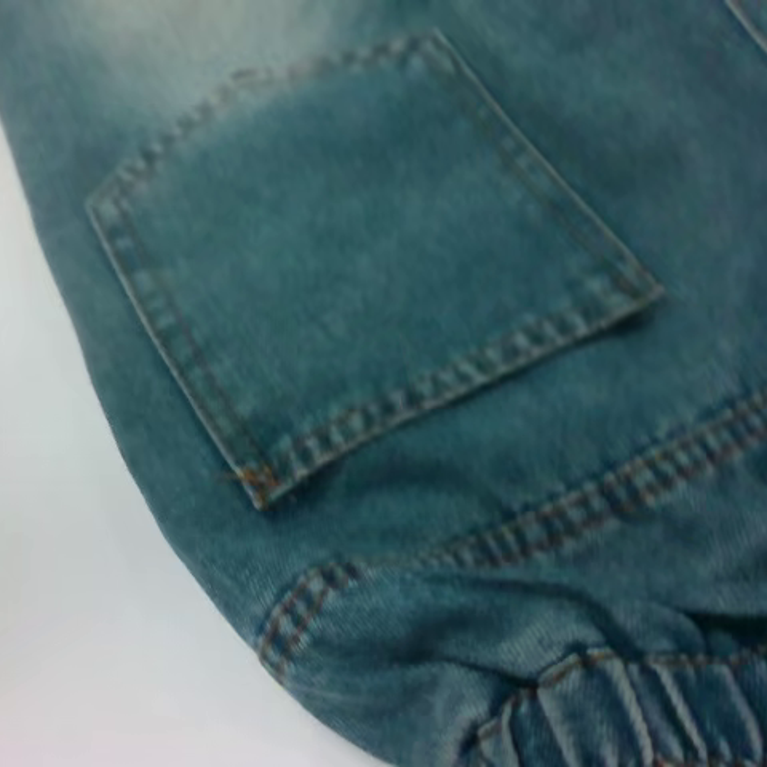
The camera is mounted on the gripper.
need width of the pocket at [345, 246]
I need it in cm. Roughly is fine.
12cm.

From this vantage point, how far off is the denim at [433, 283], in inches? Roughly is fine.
11in.

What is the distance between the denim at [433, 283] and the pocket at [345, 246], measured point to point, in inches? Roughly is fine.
1in.

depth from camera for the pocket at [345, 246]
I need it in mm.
283mm.

